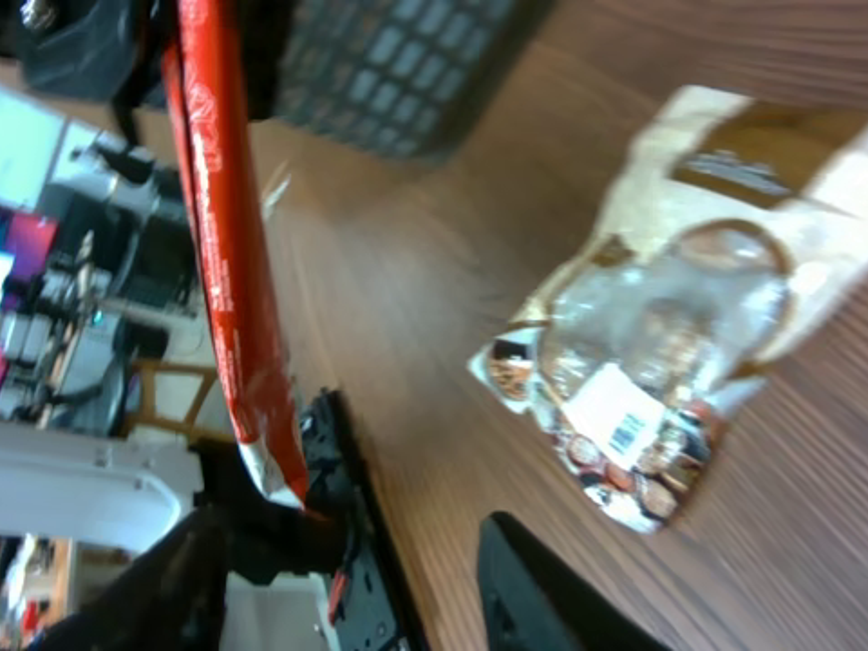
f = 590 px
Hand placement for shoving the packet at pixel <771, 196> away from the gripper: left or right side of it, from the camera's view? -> left
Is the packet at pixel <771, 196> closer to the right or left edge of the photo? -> right
